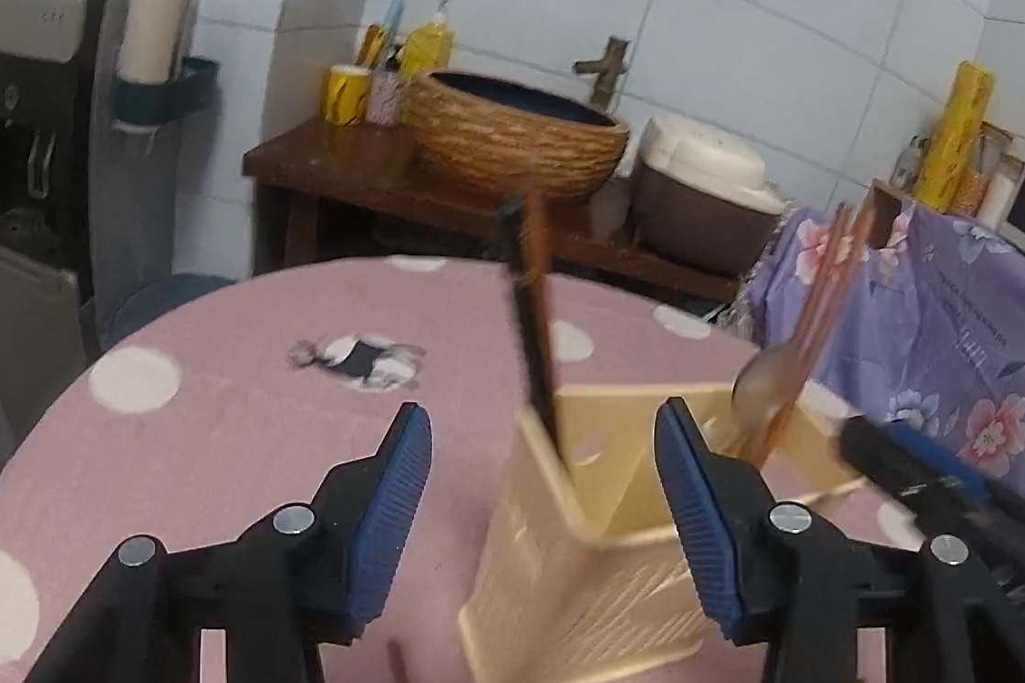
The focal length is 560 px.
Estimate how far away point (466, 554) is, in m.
0.291
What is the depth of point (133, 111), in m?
0.559
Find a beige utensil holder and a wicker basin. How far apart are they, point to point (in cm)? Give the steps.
Beige utensil holder: at (584, 597), depth: about 16.2 cm
Wicker basin: at (488, 132), depth: about 77.9 cm
Offset across the image: about 31.6 cm
Depth offset = 77.9 - 16.2 = 61.7 cm
Total distance = sqrt(offset across the image^2 + depth offset^2) = sqrt(31.6^2 + 61.7^2) = 69.3 cm
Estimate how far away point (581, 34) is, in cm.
111.2
